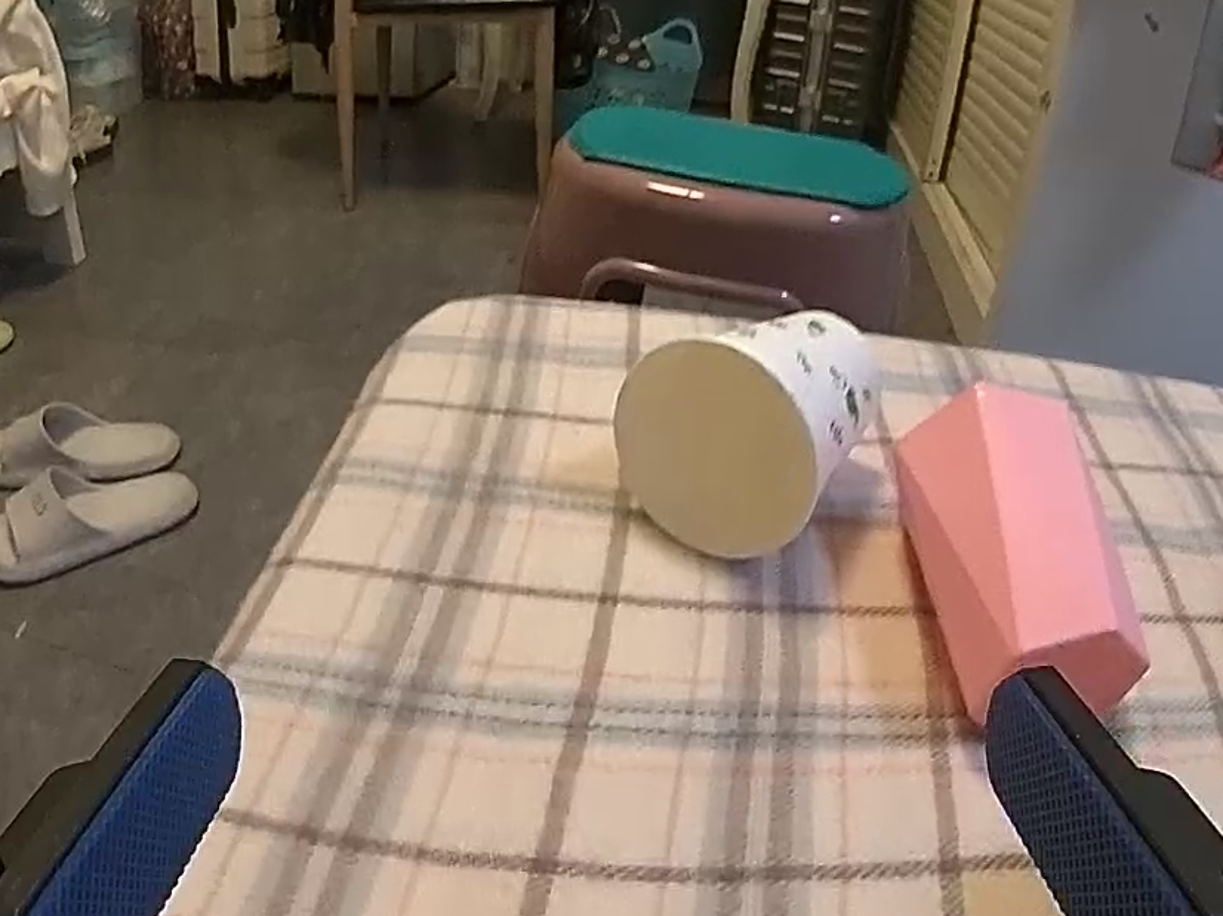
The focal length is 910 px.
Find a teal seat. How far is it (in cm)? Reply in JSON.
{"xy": [714, 150], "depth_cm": 78.8}
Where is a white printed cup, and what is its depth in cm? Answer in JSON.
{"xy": [730, 431], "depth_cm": 27.1}
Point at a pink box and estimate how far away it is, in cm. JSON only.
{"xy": [1001, 511], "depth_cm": 23.6}
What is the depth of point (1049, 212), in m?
1.158
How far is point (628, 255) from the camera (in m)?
0.748
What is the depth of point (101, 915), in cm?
6.7
